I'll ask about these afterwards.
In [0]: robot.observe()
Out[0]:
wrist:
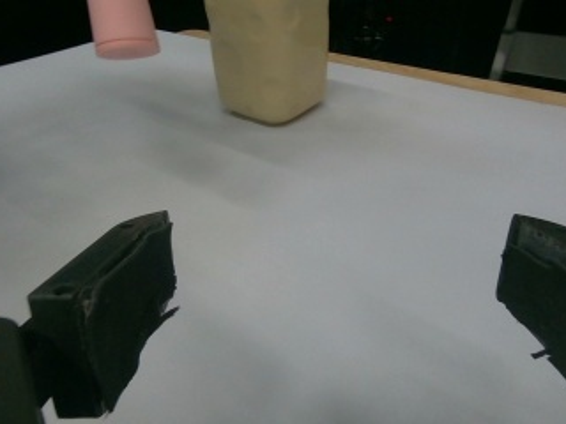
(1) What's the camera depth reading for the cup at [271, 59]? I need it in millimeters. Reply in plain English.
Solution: About 298 mm.
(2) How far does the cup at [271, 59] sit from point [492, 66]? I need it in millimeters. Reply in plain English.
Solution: Estimated: 1549 mm.
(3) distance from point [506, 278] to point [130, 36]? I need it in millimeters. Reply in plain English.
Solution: I get 212 mm.
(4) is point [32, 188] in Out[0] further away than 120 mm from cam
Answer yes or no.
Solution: yes
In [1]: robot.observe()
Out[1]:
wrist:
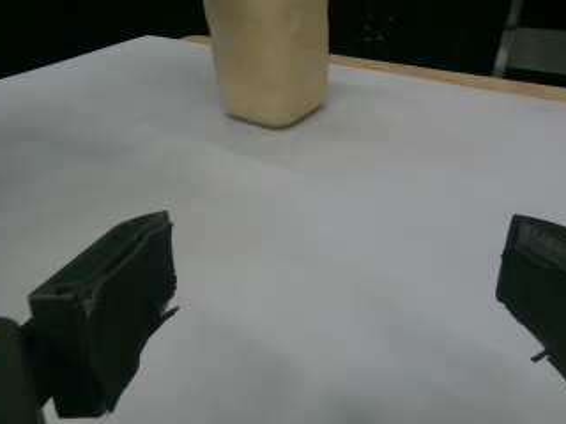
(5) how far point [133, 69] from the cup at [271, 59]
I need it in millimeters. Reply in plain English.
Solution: That's roughly 291 mm.
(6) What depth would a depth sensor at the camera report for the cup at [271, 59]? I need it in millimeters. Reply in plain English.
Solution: The depth is 298 mm.
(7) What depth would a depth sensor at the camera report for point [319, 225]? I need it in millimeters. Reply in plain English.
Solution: Point [319, 225] sits about 235 mm away.
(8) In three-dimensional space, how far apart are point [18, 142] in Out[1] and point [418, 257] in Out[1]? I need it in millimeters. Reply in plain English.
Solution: Somewhere around 363 mm.
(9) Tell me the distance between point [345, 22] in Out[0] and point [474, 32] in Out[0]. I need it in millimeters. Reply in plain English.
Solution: About 520 mm.
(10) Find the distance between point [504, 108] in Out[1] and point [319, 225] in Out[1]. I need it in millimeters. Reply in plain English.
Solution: About 236 mm.
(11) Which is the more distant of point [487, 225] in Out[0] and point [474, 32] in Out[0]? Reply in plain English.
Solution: My answer is point [474, 32] in Out[0].
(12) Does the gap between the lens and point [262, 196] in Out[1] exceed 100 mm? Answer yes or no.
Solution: yes
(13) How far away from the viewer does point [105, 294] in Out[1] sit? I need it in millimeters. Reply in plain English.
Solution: It's 66 mm away.
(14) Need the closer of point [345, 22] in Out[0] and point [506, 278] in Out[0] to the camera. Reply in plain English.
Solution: It's point [506, 278] in Out[0].
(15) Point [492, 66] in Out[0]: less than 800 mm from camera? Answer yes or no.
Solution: no
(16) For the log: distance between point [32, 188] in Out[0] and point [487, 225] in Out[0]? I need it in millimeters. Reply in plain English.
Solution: 308 mm or so.
